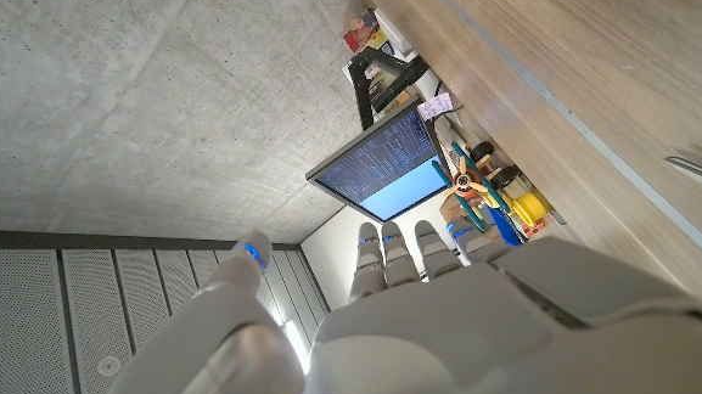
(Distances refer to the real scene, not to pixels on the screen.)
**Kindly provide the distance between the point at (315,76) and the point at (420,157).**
679 mm.

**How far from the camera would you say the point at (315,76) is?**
1292 mm.

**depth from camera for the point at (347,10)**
1132 mm.

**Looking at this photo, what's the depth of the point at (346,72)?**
1108 mm.

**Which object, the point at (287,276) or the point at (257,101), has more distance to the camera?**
The point at (287,276).

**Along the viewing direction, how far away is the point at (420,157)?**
911 mm.

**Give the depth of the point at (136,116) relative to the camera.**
999 mm.

